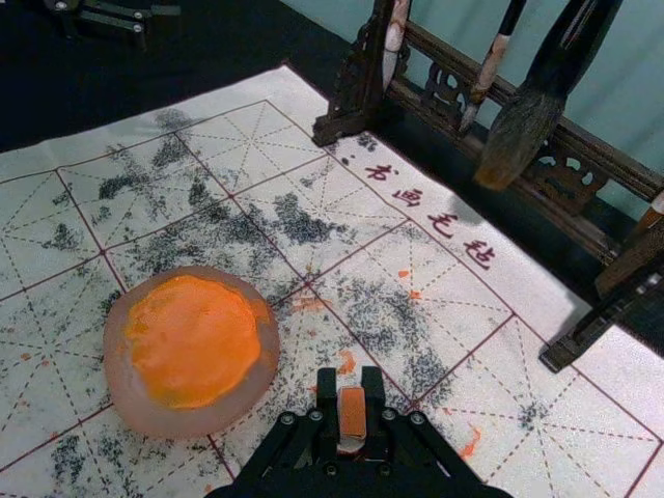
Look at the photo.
Compute the depth of the point at 156,190 in camera coordinates. Roughly is fine.
Answer: It's 32 cm away.
Could you estimate how far the point at 554,460 is from the camera? Roughly is fine.
Answer: That's 22 cm.
camera to the point at 571,327 distance pls
Roughly is fine.
Answer: I'd say 27 cm.
The point at 236,429 is how far from the camera? Roughly is fine.
Answer: The depth is 21 cm.
Which one's nearer, the point at 588,372 or the point at 514,204?
Answer: Should be the point at 588,372.
